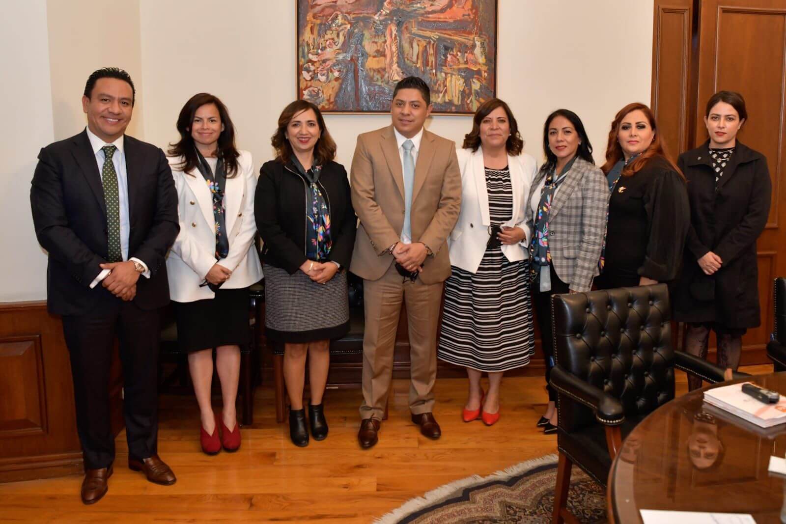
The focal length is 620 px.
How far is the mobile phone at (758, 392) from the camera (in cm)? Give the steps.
Edges: (741, 386), (779, 400)
Physical size across the line of sight ≈ 10.2 cm
Size in the image = √((779 - 741)² + (400 - 386)²) = 40 px
Distance from the camera = focal length · physical size / size in the image = 620 · 10.2 / 40 = 158.1 cm
